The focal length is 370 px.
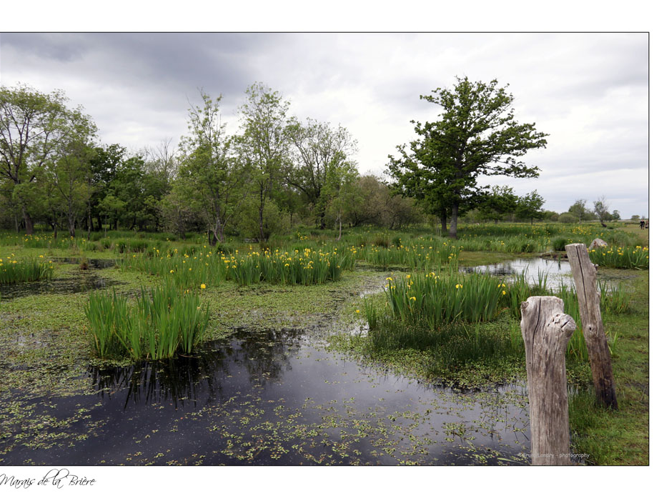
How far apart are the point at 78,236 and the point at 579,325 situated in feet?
69.7

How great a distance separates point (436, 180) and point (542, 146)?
5.59 meters

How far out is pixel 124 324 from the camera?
4016mm

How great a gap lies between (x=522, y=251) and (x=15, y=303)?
1580 cm

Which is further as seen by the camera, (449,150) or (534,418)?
(449,150)

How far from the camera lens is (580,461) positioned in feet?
7.97

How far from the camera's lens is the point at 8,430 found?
2711 millimetres

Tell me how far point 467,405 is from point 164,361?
3035 millimetres

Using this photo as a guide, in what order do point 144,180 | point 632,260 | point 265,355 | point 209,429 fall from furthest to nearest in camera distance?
1. point 144,180
2. point 632,260
3. point 265,355
4. point 209,429

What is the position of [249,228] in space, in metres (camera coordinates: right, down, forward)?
(-4.06, -1.03, 18.38)

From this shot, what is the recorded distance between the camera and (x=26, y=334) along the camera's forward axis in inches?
188

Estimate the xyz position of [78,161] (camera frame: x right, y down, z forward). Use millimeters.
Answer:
(-11519, -3970, 16790)

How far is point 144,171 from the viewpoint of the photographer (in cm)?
2693

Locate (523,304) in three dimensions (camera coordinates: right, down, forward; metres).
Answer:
(1.19, 0.35, 2.36)

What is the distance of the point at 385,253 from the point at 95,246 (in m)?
11.5

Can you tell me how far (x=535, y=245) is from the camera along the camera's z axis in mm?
15330

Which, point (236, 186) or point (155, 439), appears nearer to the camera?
point (155, 439)

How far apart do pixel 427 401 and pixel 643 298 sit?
579cm

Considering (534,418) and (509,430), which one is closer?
(534,418)

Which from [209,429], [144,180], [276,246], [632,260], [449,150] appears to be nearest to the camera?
[209,429]

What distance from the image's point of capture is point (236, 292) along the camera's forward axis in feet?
24.2

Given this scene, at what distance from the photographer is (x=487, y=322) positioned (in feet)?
17.5

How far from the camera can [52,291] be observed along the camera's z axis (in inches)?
284
